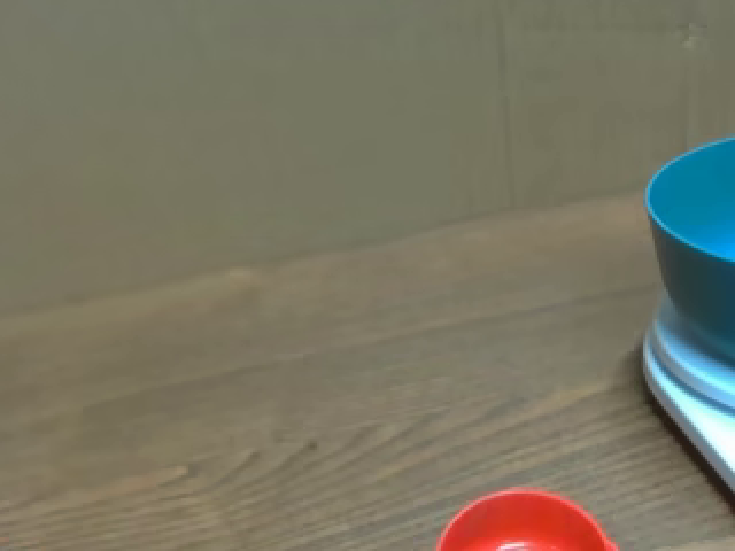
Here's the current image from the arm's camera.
**How far does the camera sit from the brown cardboard wall at 217,72?
[1] 39.9 in [2] 21.8 in**
2

**Please estimate how far the spot at 28,216 lies from the brown cardboard wall at 217,72.
[1] 34.4 in [2] 74.5 in [3] 7.4 in [4] 15.9 in**
3

**Can you tell how far the spot at 65,458 is from the camera?
[1] 30.4 in [2] 55.9 in [3] 16.5 in**
3

